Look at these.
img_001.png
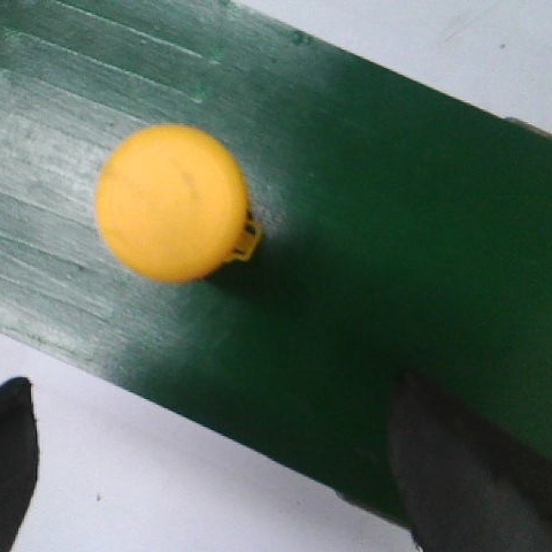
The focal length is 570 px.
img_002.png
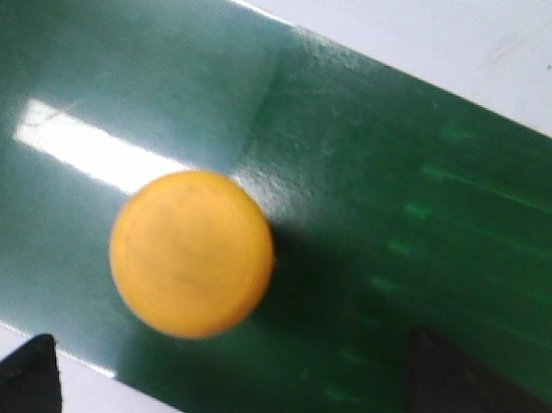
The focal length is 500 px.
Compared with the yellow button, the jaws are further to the right in the image.
